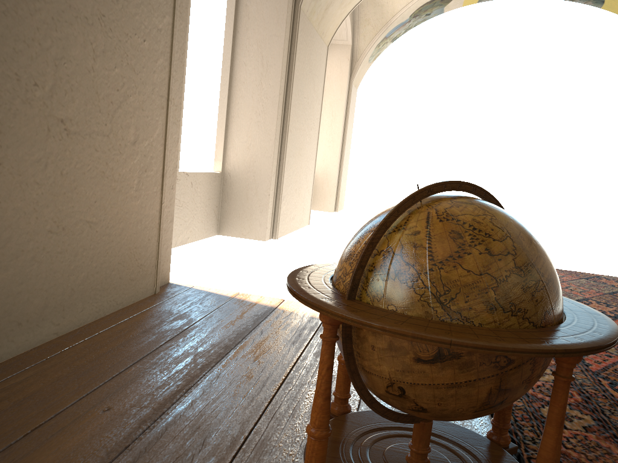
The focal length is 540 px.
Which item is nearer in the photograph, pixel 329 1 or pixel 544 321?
pixel 544 321

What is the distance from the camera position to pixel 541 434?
3136mm

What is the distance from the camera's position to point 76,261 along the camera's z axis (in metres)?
4.03

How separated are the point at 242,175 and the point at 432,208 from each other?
25.8 ft

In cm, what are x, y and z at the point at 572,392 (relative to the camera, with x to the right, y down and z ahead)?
(190, 108, 386)

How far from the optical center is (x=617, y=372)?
4395 millimetres

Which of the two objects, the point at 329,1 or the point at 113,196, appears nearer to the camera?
the point at 113,196

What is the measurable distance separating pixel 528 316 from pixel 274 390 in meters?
2.01

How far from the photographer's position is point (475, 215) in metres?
1.92

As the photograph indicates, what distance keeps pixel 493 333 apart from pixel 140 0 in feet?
13.4

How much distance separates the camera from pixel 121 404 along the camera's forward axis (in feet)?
9.89

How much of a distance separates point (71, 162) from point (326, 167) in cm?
1365

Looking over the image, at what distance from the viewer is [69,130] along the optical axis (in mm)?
3752

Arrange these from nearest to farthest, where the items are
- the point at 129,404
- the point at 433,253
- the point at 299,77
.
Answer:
the point at 433,253
the point at 129,404
the point at 299,77

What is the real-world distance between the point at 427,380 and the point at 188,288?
426cm

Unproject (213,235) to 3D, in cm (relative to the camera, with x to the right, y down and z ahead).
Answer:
(-171, -12, 957)

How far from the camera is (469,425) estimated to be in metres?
3.21

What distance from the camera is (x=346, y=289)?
6.55ft

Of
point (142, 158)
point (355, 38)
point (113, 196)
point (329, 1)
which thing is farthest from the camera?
point (355, 38)

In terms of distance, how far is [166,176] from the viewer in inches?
208

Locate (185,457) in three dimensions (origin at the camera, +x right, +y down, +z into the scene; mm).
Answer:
(-589, 1030, 2554)

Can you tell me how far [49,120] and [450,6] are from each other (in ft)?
54.3

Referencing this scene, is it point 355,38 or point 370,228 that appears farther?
point 355,38
